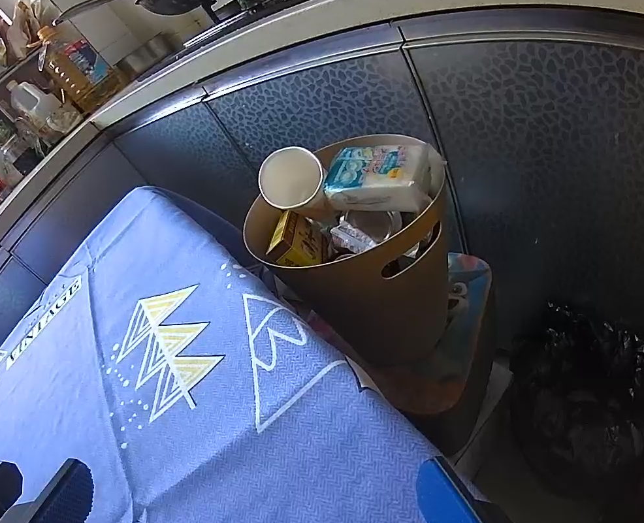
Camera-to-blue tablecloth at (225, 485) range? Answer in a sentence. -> The z-distance from the camera to the blue tablecloth at (225, 485) is 184 millimeters.
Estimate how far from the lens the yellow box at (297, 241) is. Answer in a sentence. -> In camera coordinates, the yellow box at (297, 241) has a depth of 366 millimeters.
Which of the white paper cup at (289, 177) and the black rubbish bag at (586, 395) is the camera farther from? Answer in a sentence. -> In this photo, of the white paper cup at (289, 177) and the black rubbish bag at (586, 395), the more distant one is the black rubbish bag.
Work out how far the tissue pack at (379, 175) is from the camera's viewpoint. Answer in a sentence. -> The distance from the camera to the tissue pack at (379, 175) is 342 millimeters.
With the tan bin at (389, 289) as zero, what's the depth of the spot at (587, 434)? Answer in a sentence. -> With the tan bin at (389, 289) set to zero depth, the spot at (587, 434) sits at 123 millimeters.
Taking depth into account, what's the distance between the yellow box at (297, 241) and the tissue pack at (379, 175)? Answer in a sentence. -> The direct distance between the yellow box at (297, 241) and the tissue pack at (379, 175) works out to 96 millimeters.
